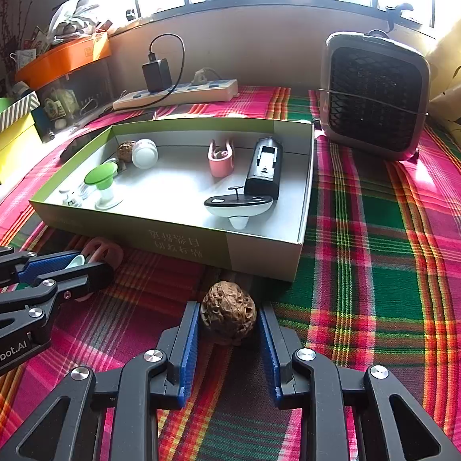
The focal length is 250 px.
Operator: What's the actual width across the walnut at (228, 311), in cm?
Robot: 2.6 centimetres
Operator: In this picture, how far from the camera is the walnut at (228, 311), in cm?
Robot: 10.1 centimetres
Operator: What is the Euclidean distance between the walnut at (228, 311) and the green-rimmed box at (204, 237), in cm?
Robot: 4.4 centimetres
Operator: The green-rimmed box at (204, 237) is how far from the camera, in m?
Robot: 0.129 metres
